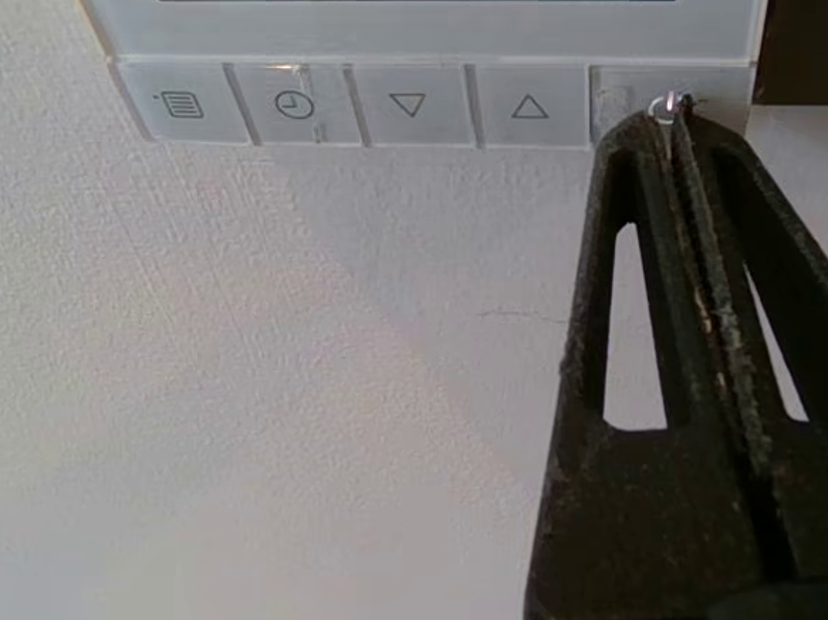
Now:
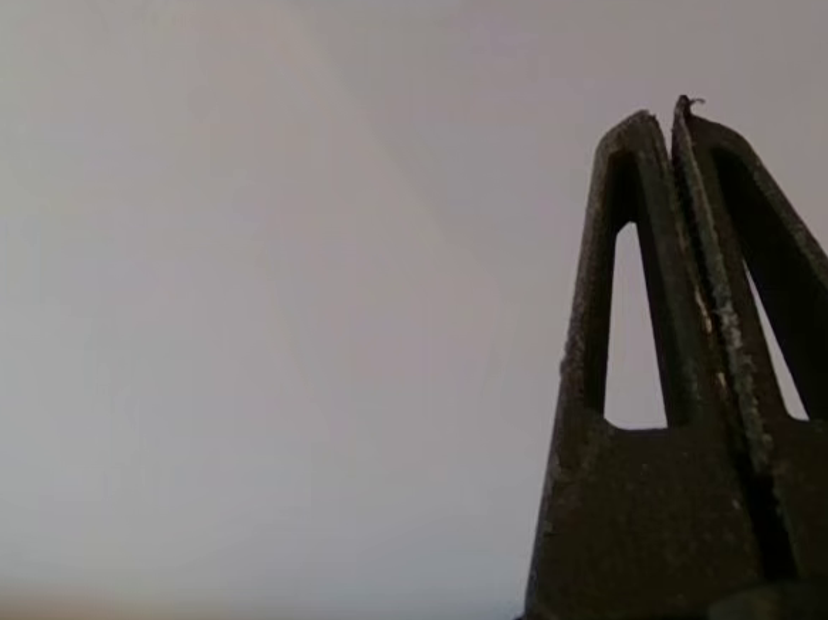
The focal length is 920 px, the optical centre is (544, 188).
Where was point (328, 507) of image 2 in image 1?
out of view
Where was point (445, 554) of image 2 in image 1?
out of view
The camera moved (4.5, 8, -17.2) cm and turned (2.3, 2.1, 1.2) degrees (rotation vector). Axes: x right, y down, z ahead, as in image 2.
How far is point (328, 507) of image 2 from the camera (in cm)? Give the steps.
Match in image 1: out of view, so can't triangulate
Depth by eye ≈ 48.8 cm
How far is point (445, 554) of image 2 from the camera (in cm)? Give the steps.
Match in image 1: out of view, so can't triangulate
Depth by eye ≈ 51.5 cm
